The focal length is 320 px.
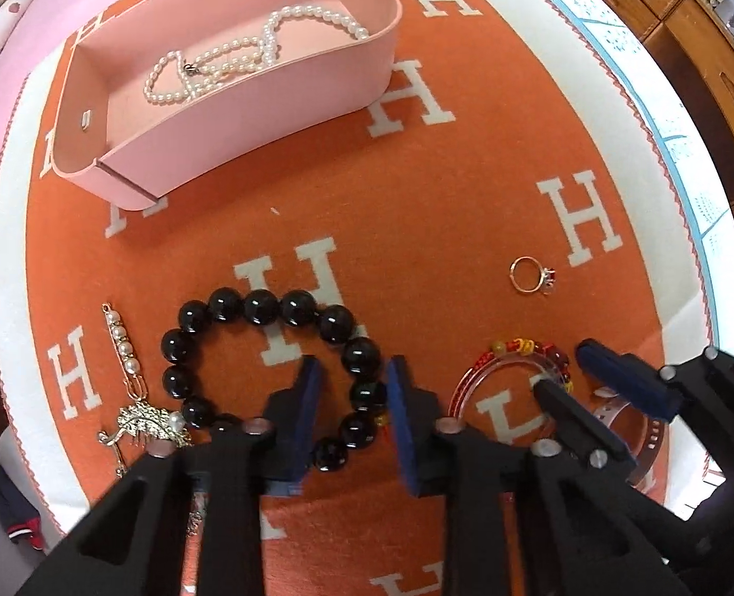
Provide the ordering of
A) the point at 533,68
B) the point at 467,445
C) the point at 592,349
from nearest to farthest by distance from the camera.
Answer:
the point at 467,445
the point at 592,349
the point at 533,68

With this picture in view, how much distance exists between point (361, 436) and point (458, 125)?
5.80 inches

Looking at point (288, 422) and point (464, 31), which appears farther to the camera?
point (464, 31)

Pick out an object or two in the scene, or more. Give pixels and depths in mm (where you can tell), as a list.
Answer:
- gold brooch (148, 425): 124 mm
- pearl hair pin (124, 346): 125 mm
- white pearl necklace (237, 57)
- orange H-patterned blanket (416, 209): 135 mm
- pink box (258, 104): 104 mm
- black bead bracelet (258, 309)

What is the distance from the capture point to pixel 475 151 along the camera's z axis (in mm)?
137

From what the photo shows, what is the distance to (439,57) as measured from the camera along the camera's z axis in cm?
14.1

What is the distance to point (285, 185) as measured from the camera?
5.28 inches

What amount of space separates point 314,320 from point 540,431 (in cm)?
11.7

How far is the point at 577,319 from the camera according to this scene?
133 millimetres

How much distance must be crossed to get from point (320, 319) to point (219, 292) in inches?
1.70

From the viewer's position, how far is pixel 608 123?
5.58 inches

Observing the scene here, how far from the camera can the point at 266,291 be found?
0.412 ft

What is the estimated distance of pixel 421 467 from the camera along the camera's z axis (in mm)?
70

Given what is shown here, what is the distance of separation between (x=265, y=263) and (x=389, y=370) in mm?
67

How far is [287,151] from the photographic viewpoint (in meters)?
0.135

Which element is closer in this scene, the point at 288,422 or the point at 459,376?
the point at 288,422

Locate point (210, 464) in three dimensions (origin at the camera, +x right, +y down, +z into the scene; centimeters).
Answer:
(-3.5, 3.8, 6.0)

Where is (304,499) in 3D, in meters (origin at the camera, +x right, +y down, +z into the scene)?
(-0.027, 0.092, 0.125)
